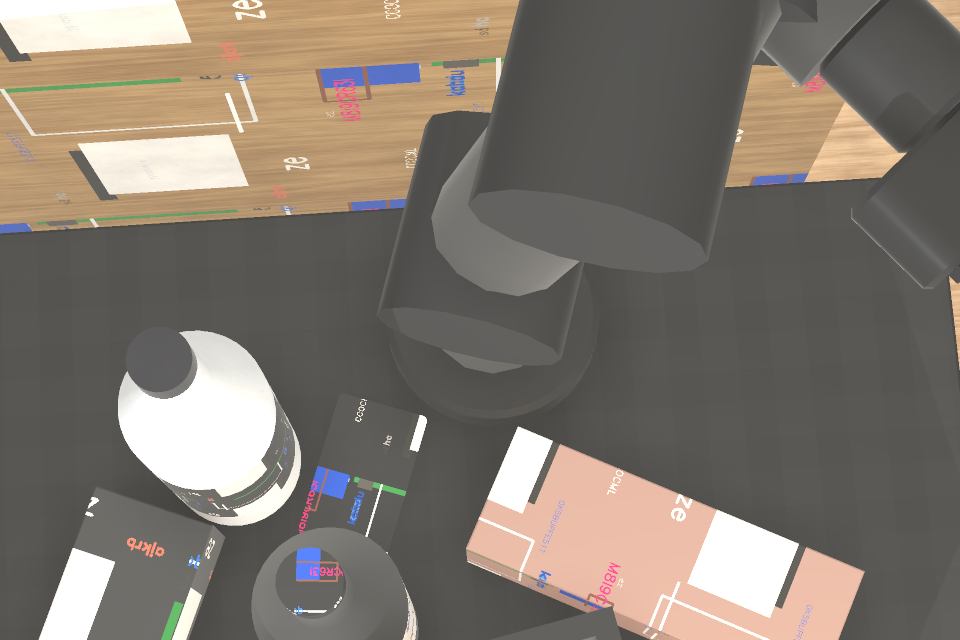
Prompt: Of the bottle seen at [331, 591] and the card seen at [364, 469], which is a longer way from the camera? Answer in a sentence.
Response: It would be the card.

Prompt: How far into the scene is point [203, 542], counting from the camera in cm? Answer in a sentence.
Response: I'd estimate 120.2 cm.

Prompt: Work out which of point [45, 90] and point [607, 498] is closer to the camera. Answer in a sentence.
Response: Point [607, 498] is in front.

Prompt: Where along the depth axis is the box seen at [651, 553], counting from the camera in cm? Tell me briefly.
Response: Depth: 118.7 cm.

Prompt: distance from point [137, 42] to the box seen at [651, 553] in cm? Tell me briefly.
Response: Looks like 50.5 cm.

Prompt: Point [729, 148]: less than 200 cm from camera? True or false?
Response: True

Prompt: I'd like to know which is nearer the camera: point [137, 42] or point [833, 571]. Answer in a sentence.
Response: The closer one is point [833, 571].

